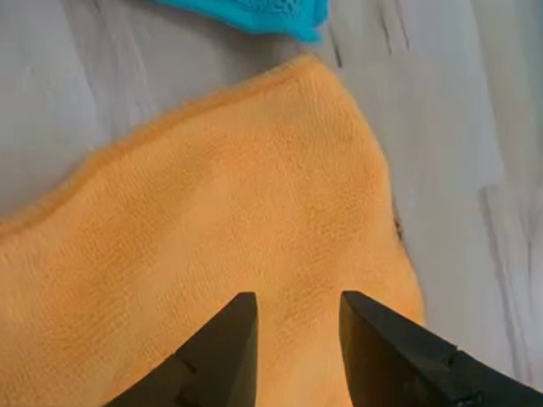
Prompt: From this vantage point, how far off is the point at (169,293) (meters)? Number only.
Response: 0.15

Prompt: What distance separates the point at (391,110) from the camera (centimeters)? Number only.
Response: 21

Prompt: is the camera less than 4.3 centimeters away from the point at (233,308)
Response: No

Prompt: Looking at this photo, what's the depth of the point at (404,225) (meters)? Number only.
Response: 0.21

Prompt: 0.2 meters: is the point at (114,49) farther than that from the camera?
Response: No

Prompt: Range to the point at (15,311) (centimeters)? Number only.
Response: 13

